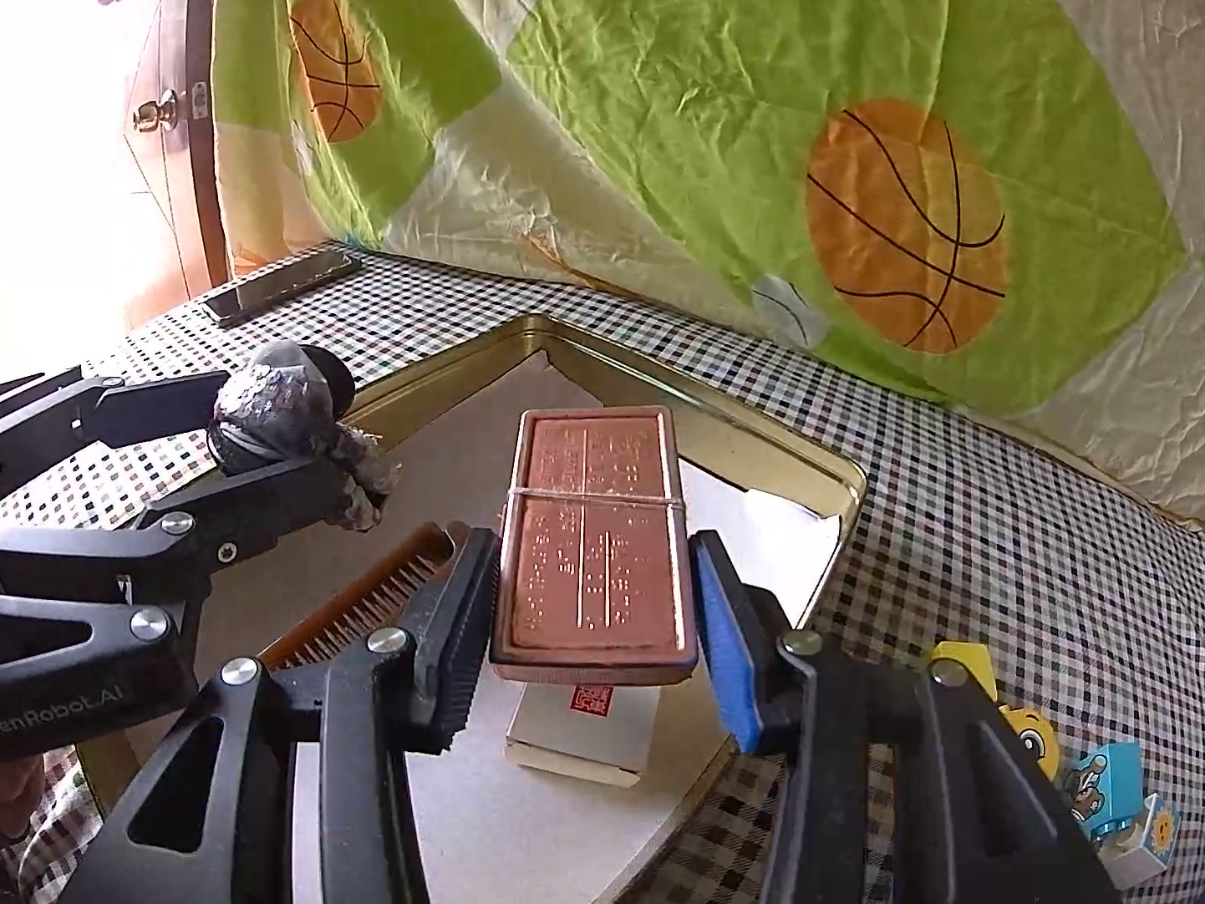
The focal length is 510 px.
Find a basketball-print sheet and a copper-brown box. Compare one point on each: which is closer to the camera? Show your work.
Basketball-print sheet: at (912, 111), depth ≈ 22.5 cm
Copper-brown box: at (596, 579), depth ≈ 10.5 cm
Depths: 10.5 < 22.5
Closer: copper-brown box
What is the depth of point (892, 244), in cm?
27.4
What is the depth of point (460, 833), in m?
0.112
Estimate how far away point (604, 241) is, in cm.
39.7
